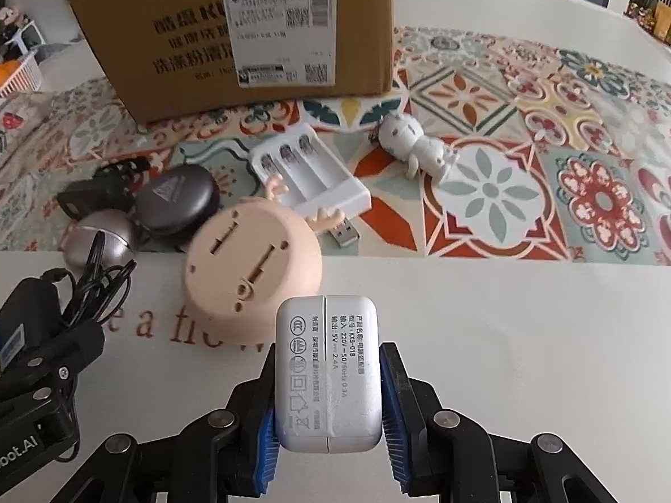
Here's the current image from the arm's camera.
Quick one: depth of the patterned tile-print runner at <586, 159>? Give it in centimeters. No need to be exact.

21 centimeters.

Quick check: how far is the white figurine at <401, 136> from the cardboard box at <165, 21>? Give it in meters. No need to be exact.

0.19 meters.

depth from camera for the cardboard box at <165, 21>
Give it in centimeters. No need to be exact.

19 centimeters.

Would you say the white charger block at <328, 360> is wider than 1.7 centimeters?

Yes.

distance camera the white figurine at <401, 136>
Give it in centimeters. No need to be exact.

19 centimeters.

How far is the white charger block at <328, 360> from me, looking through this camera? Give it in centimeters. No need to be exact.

9 centimeters.

